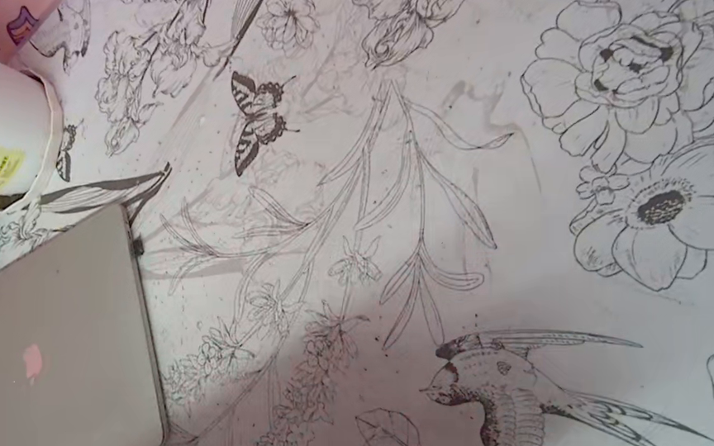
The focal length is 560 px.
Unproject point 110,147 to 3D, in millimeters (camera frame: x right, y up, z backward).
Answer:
(-257, 73, -537)

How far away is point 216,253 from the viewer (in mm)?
475

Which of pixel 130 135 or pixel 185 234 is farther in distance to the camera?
pixel 130 135

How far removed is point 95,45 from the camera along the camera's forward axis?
56.3cm

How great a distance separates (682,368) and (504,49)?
0.663 feet

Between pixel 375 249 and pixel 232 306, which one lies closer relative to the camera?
pixel 375 249

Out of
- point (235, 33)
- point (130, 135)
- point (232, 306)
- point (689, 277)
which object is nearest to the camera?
point (689, 277)

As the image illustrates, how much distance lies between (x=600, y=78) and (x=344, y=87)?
0.551 ft

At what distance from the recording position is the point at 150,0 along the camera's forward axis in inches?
21.25

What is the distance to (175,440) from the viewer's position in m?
0.468

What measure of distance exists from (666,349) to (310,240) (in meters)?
0.221

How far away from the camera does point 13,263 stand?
563mm

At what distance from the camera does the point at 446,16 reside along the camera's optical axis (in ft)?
1.407

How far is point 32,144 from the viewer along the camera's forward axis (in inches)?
20.87

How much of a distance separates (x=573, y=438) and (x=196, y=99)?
0.371 m

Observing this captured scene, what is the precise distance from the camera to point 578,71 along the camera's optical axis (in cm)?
39.6

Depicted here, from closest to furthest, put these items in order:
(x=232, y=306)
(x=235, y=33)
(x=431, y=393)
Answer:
(x=431, y=393)
(x=232, y=306)
(x=235, y=33)

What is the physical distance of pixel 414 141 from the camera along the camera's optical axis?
426mm

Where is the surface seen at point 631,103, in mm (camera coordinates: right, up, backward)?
(156, 69, -385)

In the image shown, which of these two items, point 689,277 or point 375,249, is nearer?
point 689,277

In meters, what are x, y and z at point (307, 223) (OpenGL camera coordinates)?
(-0.043, 0.001, -0.448)

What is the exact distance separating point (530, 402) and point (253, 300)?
0.202 m

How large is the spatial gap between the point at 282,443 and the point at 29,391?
0.933ft
